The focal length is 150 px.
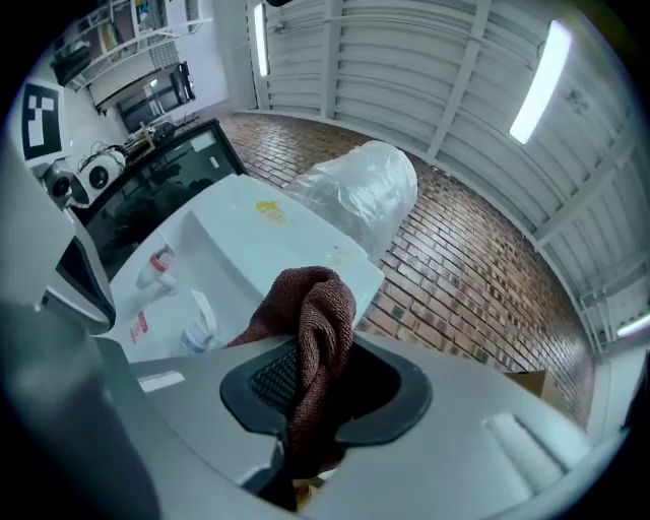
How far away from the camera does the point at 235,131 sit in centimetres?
146.4

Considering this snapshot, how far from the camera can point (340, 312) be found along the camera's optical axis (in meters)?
0.090

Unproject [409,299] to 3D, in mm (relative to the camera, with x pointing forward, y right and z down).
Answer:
(560, 329, 174)

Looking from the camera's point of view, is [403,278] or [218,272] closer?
[218,272]

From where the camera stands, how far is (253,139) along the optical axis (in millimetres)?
1270

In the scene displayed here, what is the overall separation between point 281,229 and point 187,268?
0.151 meters

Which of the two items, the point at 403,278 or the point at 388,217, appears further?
the point at 403,278

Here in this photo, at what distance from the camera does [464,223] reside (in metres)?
0.808

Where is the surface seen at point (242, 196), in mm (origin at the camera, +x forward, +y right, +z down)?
(190, -119, -83)

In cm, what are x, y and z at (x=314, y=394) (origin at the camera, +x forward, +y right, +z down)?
(7.3, -0.8, 8.3)

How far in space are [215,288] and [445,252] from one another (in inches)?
35.94

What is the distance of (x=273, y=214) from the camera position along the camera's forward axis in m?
0.175

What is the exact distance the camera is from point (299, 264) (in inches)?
5.74

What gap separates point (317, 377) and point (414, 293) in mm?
621

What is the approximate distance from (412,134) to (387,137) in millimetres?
345

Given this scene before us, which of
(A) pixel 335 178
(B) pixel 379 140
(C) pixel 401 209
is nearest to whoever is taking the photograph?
(A) pixel 335 178

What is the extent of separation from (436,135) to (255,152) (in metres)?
1.794

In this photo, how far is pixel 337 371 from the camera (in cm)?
7.7

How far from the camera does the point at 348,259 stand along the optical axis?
15.4 centimetres

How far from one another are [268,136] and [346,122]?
1.213 meters

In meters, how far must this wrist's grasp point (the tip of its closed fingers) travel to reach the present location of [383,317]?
0.501

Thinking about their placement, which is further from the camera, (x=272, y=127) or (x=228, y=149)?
(x=272, y=127)

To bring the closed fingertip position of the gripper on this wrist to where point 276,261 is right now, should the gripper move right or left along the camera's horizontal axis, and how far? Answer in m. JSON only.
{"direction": "left", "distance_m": 0.043}

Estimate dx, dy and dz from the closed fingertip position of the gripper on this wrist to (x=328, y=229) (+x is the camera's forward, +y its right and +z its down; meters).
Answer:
(0.064, 0.008, -0.083)

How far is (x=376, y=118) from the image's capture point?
151.3cm

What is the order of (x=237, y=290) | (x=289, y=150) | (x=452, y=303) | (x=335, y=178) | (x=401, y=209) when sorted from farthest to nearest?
(x=289, y=150), (x=452, y=303), (x=401, y=209), (x=335, y=178), (x=237, y=290)

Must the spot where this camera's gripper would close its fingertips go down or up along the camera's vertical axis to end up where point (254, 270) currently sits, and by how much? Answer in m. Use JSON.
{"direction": "up", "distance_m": 0.039}
